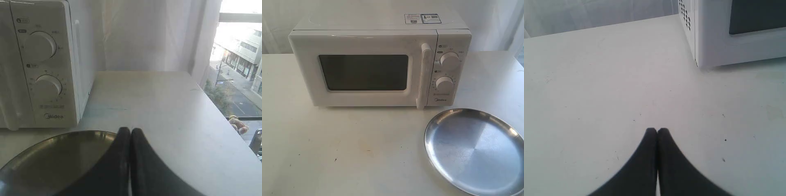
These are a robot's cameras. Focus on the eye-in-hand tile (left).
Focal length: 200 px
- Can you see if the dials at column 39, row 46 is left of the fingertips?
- yep
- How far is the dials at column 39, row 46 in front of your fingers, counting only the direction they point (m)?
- 0.233 metres
